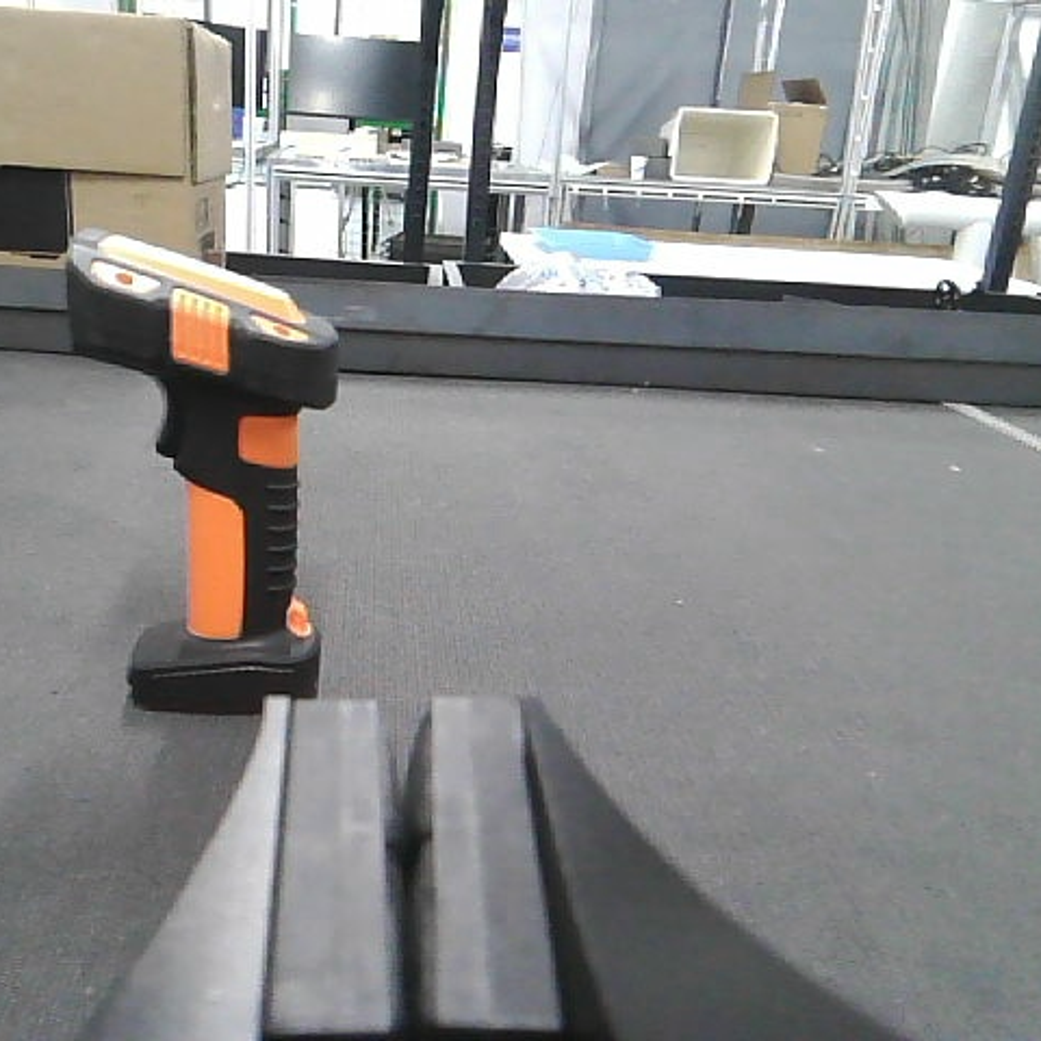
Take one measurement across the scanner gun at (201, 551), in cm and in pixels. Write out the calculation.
Physical size: about 17.7 cm
Edge pixels: (201, 261), (201, 708)
Size in pixels = 708 - 261 = 447 px
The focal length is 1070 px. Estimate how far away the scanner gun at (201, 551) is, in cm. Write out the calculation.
Distance from the camera = focal length * physical size / size in pixels = 1070 * 17.7 / 447 = 42.4 cm
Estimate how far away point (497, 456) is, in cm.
78.1
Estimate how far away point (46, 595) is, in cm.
52.7
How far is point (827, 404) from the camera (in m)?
0.97
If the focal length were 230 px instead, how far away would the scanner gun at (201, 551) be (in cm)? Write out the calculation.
Distance from the camera = focal length * physical size / size in pixels = 230 * 17.7 / 447 = 9.1 cm
